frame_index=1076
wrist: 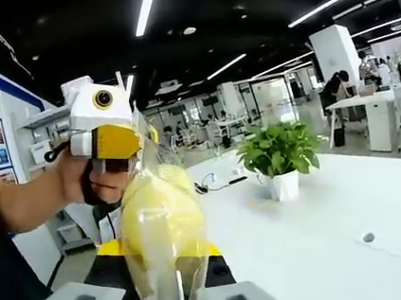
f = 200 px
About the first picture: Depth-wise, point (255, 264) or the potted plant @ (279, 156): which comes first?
Point (255, 264)
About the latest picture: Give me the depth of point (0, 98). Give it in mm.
~1373 millimetres
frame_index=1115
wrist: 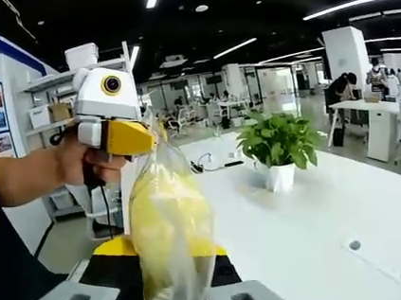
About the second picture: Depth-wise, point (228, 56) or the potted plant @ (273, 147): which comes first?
The potted plant @ (273, 147)
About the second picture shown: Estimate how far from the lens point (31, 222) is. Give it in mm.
~1460 millimetres
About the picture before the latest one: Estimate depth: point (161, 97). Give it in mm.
~5449 millimetres
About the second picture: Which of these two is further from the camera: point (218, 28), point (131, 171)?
Point (218, 28)
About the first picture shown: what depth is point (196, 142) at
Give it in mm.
~5745 millimetres
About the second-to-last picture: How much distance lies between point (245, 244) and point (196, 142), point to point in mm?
~5174 millimetres
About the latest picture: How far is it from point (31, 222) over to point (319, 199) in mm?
~2446 millimetres
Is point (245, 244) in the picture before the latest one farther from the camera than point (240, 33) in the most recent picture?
Nope
